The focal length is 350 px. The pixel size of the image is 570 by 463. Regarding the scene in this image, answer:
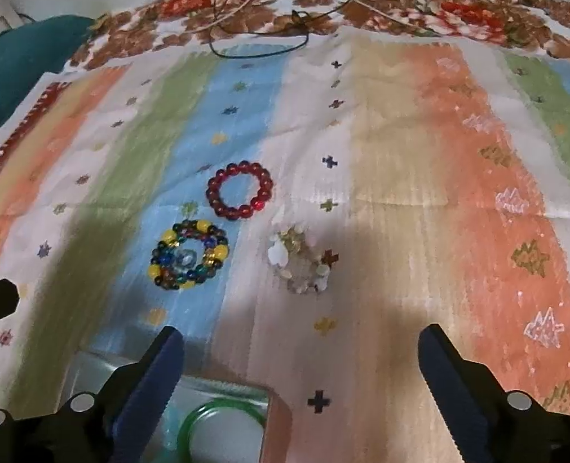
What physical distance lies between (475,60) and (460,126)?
22.2 cm

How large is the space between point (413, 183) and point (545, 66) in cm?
47.2

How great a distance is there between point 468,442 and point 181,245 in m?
0.296

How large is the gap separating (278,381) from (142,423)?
167 millimetres

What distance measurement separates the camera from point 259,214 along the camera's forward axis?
0.326 meters

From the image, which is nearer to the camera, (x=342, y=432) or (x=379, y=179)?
(x=342, y=432)

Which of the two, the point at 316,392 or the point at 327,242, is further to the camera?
the point at 327,242

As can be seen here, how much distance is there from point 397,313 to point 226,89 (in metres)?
0.400

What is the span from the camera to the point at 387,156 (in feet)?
1.150

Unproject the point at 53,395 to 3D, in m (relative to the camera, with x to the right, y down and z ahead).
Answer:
(-0.209, 0.142, 0.233)

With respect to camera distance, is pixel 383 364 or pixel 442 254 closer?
pixel 383 364

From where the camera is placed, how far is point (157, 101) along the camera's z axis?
1.630ft

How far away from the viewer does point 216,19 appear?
0.673 meters

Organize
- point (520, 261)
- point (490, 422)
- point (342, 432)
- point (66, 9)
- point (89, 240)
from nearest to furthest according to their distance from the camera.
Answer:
point (490, 422)
point (342, 432)
point (520, 261)
point (89, 240)
point (66, 9)

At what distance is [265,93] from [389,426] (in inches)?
16.83

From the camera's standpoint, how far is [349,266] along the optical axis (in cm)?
27.9

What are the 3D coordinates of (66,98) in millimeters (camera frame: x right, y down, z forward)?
(-471, -285, 598)

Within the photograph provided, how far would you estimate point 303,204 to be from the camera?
1.067 feet

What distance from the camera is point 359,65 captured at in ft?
1.563

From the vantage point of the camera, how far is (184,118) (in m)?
0.454

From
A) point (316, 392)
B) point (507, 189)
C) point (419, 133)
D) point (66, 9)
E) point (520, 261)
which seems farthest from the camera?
point (66, 9)

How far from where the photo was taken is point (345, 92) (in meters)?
0.434

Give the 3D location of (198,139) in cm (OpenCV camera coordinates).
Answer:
(-10.9, -11.6, 41.8)
